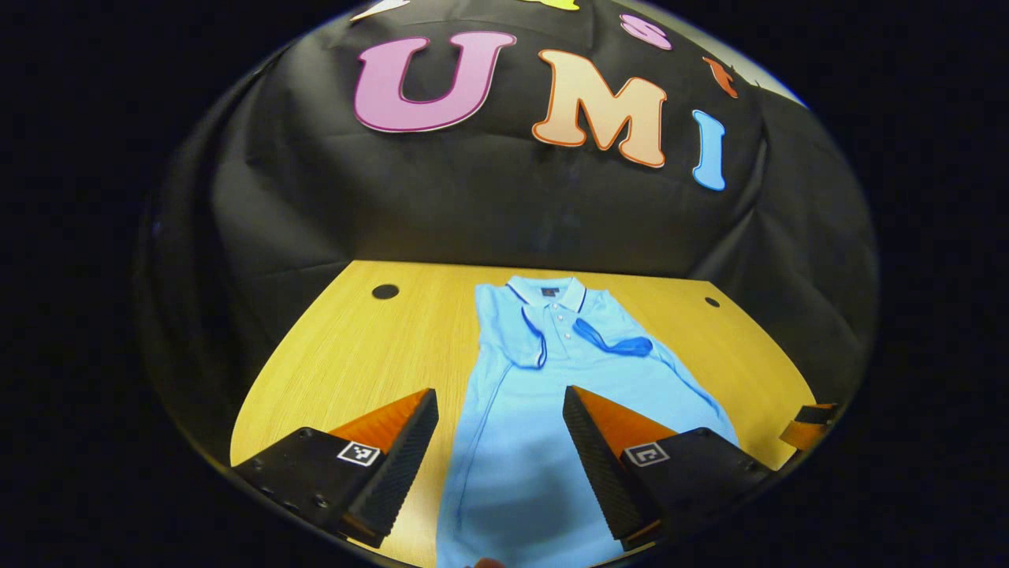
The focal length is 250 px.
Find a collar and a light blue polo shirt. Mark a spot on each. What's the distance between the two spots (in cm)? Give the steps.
Collar: at (526, 286), depth ≈ 46.2 cm
Light blue polo shirt: at (608, 353), depth ≈ 33.4 cm
Offset in the image plane ≈ 15.6 cm
Depth offset = 46.2 − 33.4 = 12.8 cm
Total distance = √(offset in the image plane² + depth offset²) = √(15.6² + 12.8²) = 20.2 cm
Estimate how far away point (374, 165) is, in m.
0.40
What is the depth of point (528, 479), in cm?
17.3
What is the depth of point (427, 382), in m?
0.27
